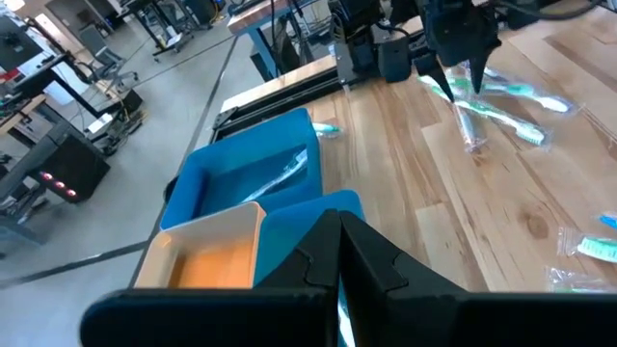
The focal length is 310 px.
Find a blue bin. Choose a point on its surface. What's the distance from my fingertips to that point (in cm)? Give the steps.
Where the fingertips would meet: pixel (339, 231), depth ≈ 11.0 cm
Blue bin: pixel (229, 168), depth ≈ 62.1 cm
Ahead = object depth − fingertip depth = 62.1 − 11.0 = 51.1 cm
Right of the fingertips ≈ -17.0 cm
Down from the fingertips ≈ -3.5 cm
Total distance = √(ahead² + right² + down²) = √(51.1² + (-17.0)² + (-3.5)²) = 54.0 cm
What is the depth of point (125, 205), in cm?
270.2
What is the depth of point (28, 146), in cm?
321.8
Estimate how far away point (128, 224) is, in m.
2.468
